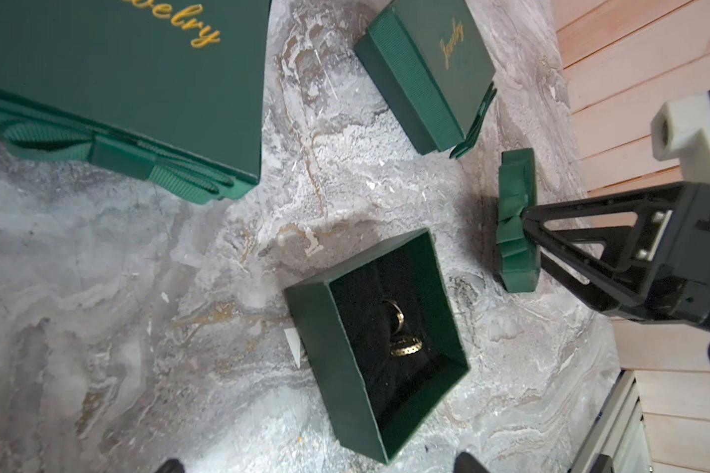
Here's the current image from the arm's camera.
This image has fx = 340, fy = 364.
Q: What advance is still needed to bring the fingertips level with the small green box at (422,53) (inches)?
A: 6.3 inches or so.
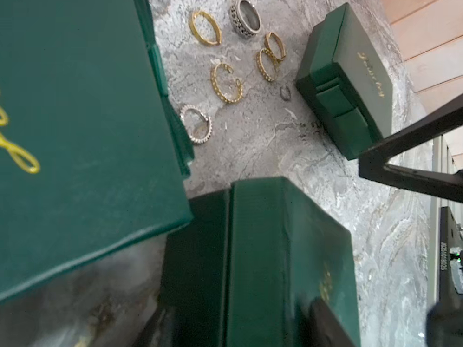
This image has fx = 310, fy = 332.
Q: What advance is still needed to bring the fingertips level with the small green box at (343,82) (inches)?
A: 5.2 inches or so.
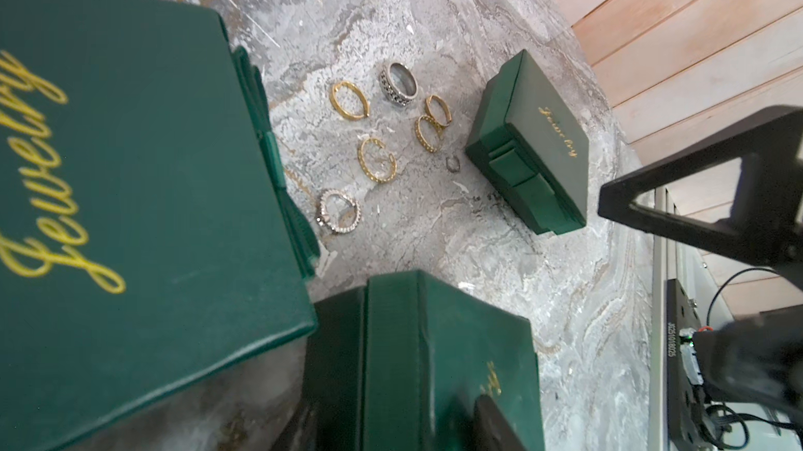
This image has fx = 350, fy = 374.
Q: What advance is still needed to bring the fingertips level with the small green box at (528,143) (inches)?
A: 4.8 inches or so.
